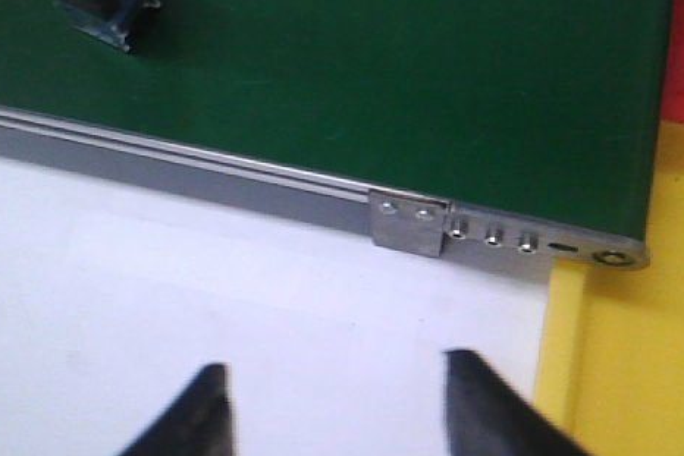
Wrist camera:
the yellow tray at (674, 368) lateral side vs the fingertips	Right
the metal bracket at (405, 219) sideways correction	Right: 1.1 in
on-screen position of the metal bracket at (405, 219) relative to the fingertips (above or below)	Above
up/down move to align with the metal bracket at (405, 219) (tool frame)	Down: 1.6 in
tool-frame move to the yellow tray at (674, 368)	Right: 5.9 in, then down: 4.2 in, then forward: 7.3 in
